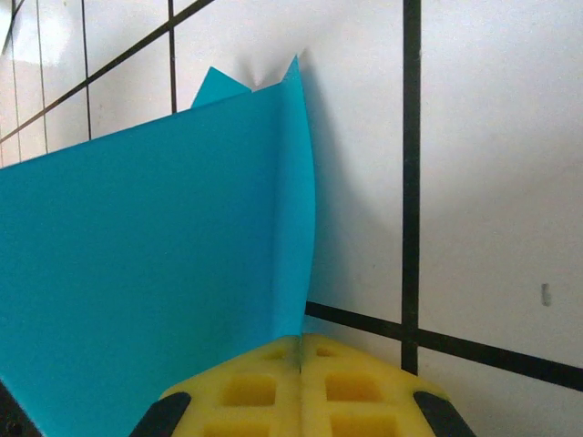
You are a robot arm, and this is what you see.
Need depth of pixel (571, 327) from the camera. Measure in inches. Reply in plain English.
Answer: In camera coordinates, pixel (571, 327) has a depth of 2.4in.
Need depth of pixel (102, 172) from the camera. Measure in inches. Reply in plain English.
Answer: In camera coordinates, pixel (102, 172) has a depth of 3.0in.
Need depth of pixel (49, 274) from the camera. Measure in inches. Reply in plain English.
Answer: In camera coordinates, pixel (49, 274) has a depth of 2.8in.
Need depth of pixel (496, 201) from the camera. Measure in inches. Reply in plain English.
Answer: In camera coordinates, pixel (496, 201) has a depth of 2.6in.
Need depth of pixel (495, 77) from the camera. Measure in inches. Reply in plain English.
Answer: In camera coordinates, pixel (495, 77) has a depth of 2.6in.
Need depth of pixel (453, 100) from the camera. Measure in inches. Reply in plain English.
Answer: In camera coordinates, pixel (453, 100) has a depth of 2.8in.
